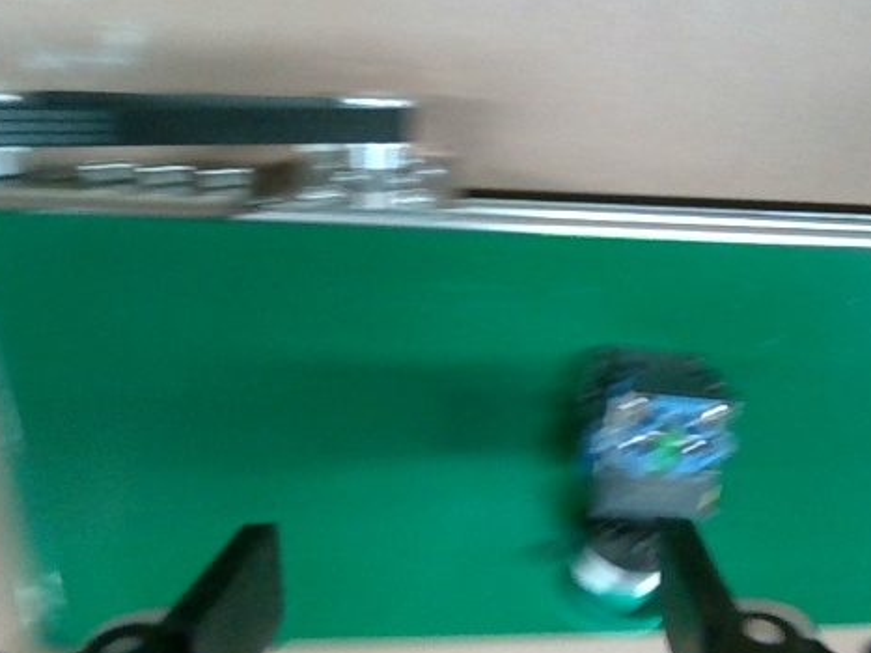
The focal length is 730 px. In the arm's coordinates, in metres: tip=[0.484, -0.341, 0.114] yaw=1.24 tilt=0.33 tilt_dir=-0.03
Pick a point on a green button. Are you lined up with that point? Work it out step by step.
Green button: at (661, 452)
Going straight down, the gripper lands at: (462, 409)
Gap right in the image ≈ 0.057 m
Gap up in the image ≈ -0.011 m
Image right, in the arm's axes = (cos(yaw), sin(yaw)) = (cos(1.24), sin(1.24)) = (0.325, 0.946)
Image up, in the arm's axes = (-sin(yaw), cos(yaw)) = (-0.946, 0.325)
Move = gap right * image right + gap up * image up = 0.057 * (0.325, 0.946) + (-0.011) * (-0.946, 0.325) = (0.029, 0.050) m
Target = tip + move = (0.484, -0.341) + (0.029, 0.050) = (0.513, -0.291) m
Length of the move = sqrt(0.029^2 + 0.050^2) = 0.058 m
Lined up (within 0.02 m)? 0.058 >= 0.02, so no
